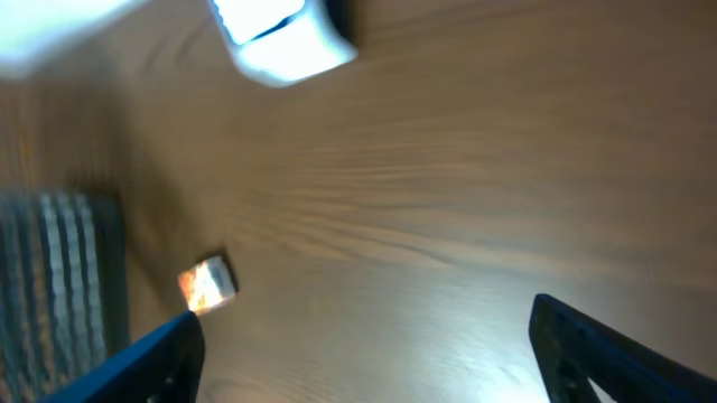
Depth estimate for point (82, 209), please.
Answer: Approximately 21.5 in.
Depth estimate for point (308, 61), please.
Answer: Approximately 11.8 in.
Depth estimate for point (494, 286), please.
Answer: Approximately 11.3 in.
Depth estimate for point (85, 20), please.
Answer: Approximately 22.4 in.
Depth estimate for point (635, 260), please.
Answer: Approximately 9.3 in.
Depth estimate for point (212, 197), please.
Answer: Approximately 18.2 in.
